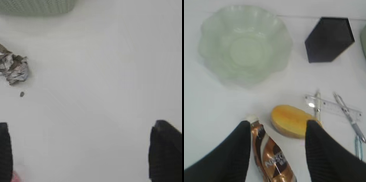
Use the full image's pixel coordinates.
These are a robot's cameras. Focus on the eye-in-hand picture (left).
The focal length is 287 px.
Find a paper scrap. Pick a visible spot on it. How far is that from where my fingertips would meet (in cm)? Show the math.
Where the fingertips would meet: at (79, 129), depth: about 12.1 cm
Paper scrap: at (8, 65), depth: about 36.8 cm
Forward = object depth - fingertip depth = 36.8 - 12.1 = 24.7 cm
Right of the fingertips: about -9.2 cm
Down from the fingertips: about -3.0 cm
Straight-line distance = sqrt(forward^2 + right^2 + down^2) = sqrt(24.7^2 + (-9.2)^2 + (-3.0)^2) = 26.5 cm
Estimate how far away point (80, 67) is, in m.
0.38
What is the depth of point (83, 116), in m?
0.36
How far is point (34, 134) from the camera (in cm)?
35.6
